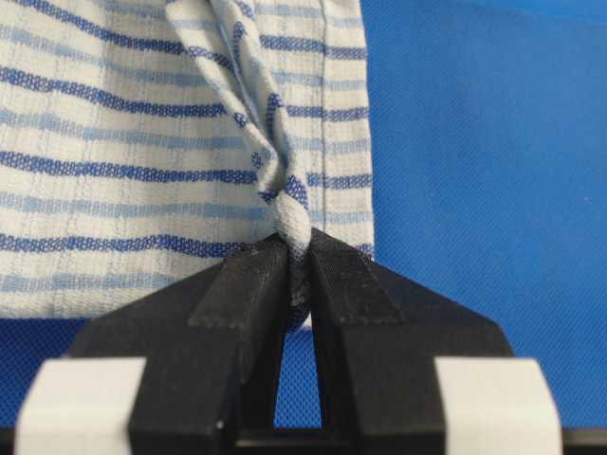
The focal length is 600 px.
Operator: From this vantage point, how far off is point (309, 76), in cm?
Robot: about 20.7 centimeters
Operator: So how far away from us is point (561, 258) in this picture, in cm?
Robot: about 22.9 centimeters
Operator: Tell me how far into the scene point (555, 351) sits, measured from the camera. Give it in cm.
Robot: about 21.4 centimeters
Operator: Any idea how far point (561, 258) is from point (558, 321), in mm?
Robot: about 25 millimeters
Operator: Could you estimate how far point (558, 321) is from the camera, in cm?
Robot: about 21.9 centimeters
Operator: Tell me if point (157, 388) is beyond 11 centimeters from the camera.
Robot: no
